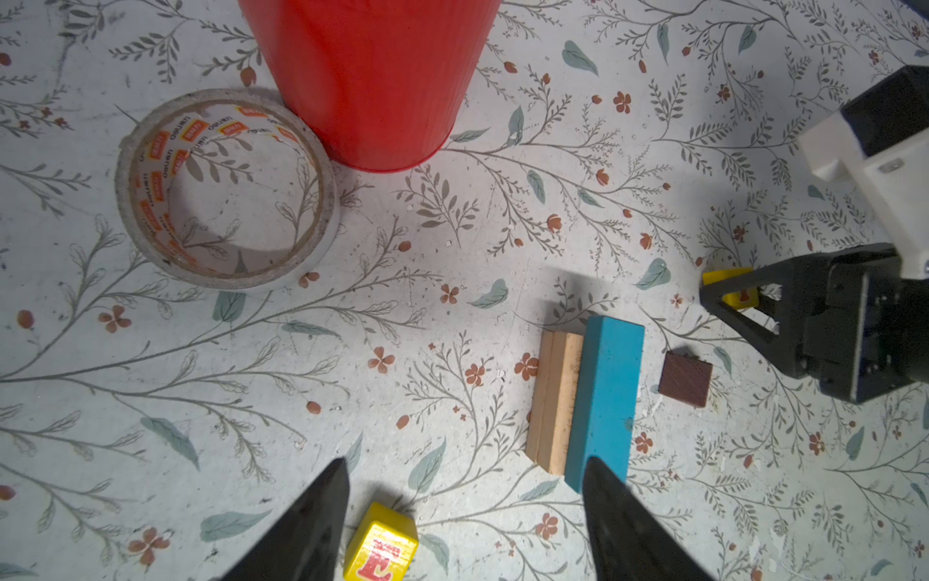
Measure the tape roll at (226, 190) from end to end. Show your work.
True size ≈ 9.1 cm
Edges: (221, 89), (232, 291)
Size in the image = √((232 − 221)² + (291 − 89)²) = 202 px
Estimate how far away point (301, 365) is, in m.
0.180
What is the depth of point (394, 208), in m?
0.199
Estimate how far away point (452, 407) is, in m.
0.200
